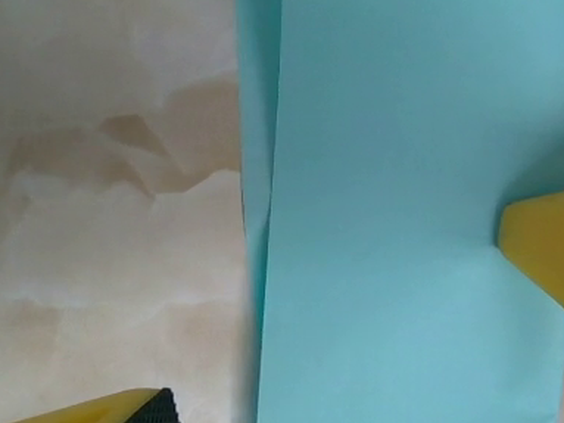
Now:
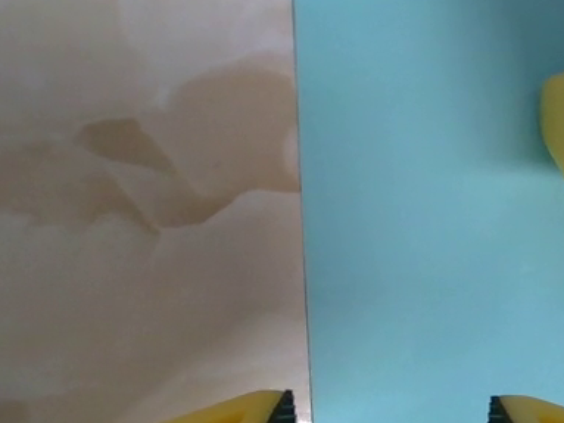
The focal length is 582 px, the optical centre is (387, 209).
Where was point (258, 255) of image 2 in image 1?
[225, 218]
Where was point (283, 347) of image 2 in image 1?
[242, 286]
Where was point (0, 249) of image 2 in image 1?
[46, 202]
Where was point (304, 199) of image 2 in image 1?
[259, 179]
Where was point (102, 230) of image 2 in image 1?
[115, 192]
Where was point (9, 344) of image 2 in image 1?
[50, 268]
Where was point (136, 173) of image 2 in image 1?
[140, 153]
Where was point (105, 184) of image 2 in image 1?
[118, 160]
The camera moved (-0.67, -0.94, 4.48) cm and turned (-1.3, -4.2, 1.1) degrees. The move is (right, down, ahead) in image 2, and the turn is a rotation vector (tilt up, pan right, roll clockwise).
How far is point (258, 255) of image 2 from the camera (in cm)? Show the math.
In image 1: (225, 218)
Lens distortion: small
Corrected for the turn = (225, 218) rotated by (1.3, 4.2, -1.1) degrees = (270, 207)
Shift in y = 207 - 255 = -48 px
Pixels from centre = 207 - 209 = -2 px
Depth = (focal length × move down - pixels from centre × move ahead) / shift = (582 × (-0.94) - (-2) × 4.48) / (-48) = (-547.08 - (-8.96)) / (-48) = -538.12 / (-48) = 11.2 cm
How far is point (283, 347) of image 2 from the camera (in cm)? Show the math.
In image 1: (242, 286)
Lens distortion: small
Corrected for the turn = (242, 286) rotated by (1.3, 4.2, -1.1) degrees = (288, 274)
Shift in y = 274 - 347 = -73 px
Pixels from centre = 274 - 209 = 65 px
Depth = (focal length × move down - pixels from centre × move ahead) / shift = (582 × (-0.94) - 65 × 4.48) / (-73) = (-547.08 - 291.2) / (-73) = -838.28 / (-73) = 11.5 cm
